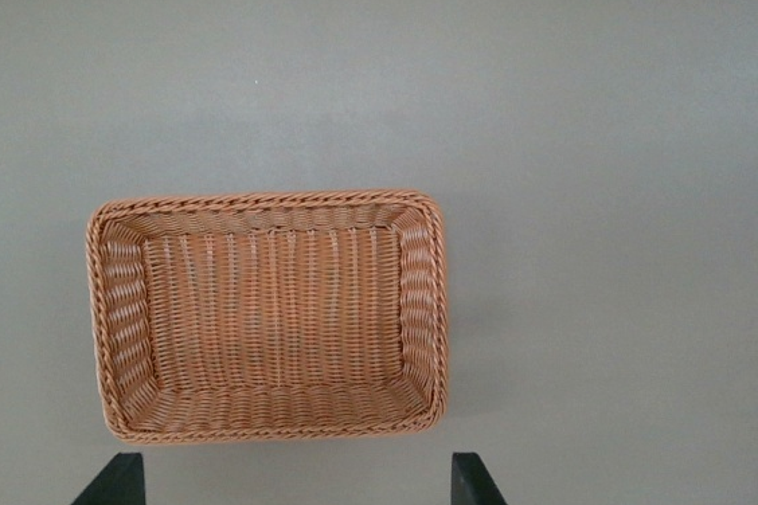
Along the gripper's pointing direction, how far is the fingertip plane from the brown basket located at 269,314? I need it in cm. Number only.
40.0

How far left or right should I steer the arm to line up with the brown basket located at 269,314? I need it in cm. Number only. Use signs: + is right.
-5.8

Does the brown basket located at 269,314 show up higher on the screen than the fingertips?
yes

